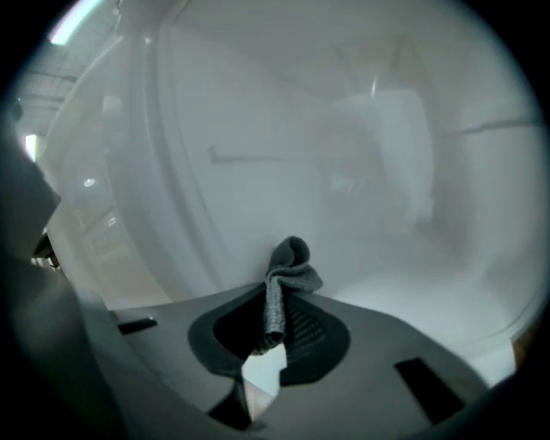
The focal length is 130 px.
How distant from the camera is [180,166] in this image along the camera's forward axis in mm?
126

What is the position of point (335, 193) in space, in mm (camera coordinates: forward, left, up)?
(156, -77, 32)

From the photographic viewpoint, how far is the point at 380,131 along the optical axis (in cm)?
11.4

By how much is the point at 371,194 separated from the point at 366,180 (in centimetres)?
2.0

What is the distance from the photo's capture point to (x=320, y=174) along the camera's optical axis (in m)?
0.15

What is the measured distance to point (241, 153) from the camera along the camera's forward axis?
141 millimetres

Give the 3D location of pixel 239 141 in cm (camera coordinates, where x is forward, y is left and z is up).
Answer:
(13.8, 4.4, 9.3)

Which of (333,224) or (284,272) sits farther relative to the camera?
(333,224)

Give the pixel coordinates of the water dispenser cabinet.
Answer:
(362, 163)

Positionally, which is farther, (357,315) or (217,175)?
(217,175)

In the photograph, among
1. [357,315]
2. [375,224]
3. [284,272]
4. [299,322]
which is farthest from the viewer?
[375,224]

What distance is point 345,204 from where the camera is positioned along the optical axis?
15.5 centimetres

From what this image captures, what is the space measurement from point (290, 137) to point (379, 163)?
0.383 ft

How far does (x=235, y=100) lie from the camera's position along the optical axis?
0.416 feet

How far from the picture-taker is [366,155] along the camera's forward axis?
0.430 feet

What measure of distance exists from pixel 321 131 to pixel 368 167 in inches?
2.91

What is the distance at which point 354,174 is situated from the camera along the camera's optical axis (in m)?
0.14

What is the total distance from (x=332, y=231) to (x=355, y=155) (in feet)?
0.33
